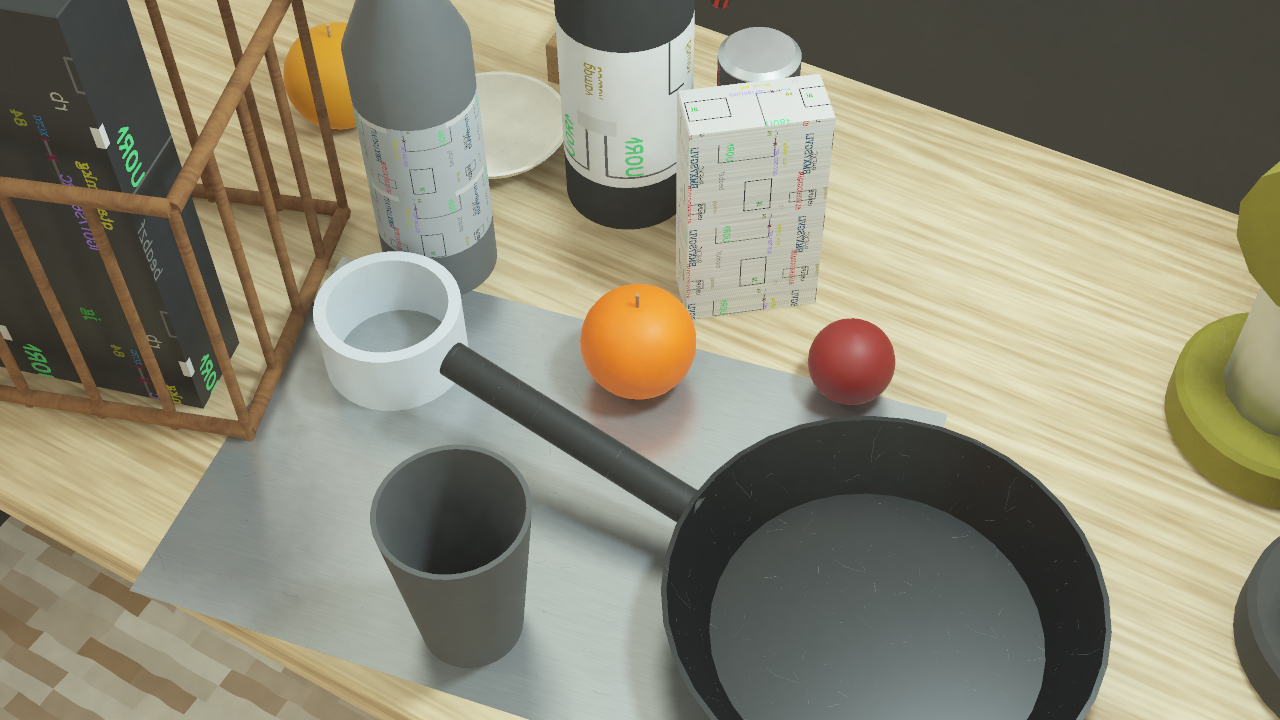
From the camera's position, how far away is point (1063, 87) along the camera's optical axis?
52.10 inches

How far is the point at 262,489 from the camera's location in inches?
37.46

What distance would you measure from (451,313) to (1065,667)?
1.363 ft

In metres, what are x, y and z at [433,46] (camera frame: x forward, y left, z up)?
(0.898, 0.118, 0.178)

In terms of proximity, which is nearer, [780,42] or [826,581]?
[826,581]

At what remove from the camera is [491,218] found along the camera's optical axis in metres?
1.04

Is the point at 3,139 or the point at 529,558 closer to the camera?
the point at 3,139

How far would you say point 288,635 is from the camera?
0.89 metres

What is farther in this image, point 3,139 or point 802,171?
point 802,171

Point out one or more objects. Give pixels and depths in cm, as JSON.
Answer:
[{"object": "pan", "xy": [856, 569], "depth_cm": 90.6}, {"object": "box", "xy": [751, 194], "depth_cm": 95.0}]

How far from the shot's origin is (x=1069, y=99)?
52.32 inches

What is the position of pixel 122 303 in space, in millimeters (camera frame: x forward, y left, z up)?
(888, 291, 32)

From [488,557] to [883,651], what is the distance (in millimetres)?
226

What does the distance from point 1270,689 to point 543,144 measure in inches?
23.50

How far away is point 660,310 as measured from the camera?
952mm

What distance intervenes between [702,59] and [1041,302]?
32.9 centimetres

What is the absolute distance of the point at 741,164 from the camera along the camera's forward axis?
3.049ft

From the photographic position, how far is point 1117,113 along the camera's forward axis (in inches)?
51.72
